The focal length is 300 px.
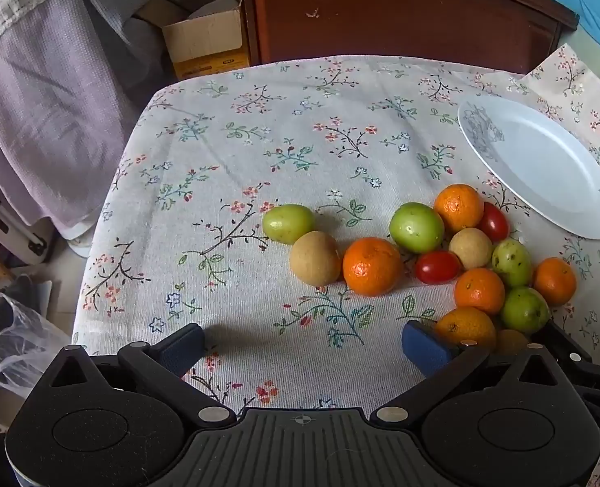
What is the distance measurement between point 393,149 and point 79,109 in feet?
1.465

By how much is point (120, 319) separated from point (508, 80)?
51.3 cm

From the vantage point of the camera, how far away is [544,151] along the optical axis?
0.235 meters

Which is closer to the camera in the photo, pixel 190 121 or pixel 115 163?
pixel 190 121

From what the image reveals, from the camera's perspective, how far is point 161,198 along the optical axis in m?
0.212

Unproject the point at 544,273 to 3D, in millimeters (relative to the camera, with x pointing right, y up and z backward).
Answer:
(153, -17, -145)

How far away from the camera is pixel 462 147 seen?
0.236m

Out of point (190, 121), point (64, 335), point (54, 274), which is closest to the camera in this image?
point (190, 121)

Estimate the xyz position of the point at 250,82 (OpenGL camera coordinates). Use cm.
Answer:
(-5.6, 18.1, -30.4)

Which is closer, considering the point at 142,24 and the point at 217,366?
the point at 217,366

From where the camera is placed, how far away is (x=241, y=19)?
1.197 ft

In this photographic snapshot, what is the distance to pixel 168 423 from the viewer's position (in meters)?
0.053

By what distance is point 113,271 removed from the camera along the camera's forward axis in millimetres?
172

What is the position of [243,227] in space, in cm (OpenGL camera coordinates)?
(-3.6, 1.0, -19.3)

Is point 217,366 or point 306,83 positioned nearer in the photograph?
point 217,366

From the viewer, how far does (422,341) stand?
0.390 feet

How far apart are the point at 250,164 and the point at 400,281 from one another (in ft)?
0.460

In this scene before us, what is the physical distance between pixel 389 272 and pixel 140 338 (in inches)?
5.53

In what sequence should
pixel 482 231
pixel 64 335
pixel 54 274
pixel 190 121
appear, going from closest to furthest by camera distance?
pixel 482 231 → pixel 190 121 → pixel 64 335 → pixel 54 274

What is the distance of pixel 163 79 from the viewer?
1.388 ft

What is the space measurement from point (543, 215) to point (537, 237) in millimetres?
18

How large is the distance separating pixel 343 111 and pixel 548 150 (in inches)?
9.05

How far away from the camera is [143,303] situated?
0.163 meters
